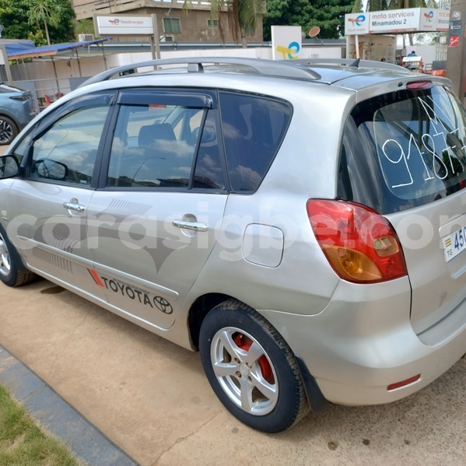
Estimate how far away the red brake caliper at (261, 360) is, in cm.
206.2
